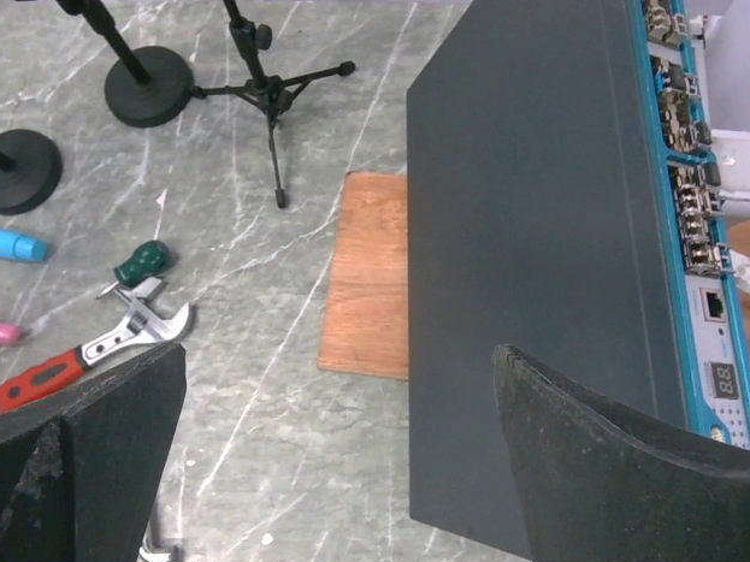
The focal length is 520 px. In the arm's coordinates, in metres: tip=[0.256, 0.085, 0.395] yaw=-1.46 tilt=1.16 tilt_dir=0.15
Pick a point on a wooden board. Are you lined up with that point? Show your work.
Wooden board: at (365, 337)
Spot straight below the gripper: (388, 416)
Error right in the image ≈ -0.022 m
Error up in the image ≈ 0.077 m
Image right, in the arm's axes = (cos(yaw), sin(yaw)) = (cos(-1.46), sin(-1.46)) = (0.111, -0.994)
Image up, in the arm's axes = (-sin(yaw), cos(yaw)) = (0.994, 0.111)
Move = error right · image right + error up · image up = -0.022 · (0.111, -0.994) + 0.077 · (0.994, 0.111) = (0.074, 0.030) m
Target = tip + move = (0.256, 0.085) + (0.074, 0.030) = (0.330, 0.115) m
Length of the move = √(0.074² + 0.030²) = 0.080 m
Lined up (within 0.02 m)? 0.080 ≥ 0.02, so no
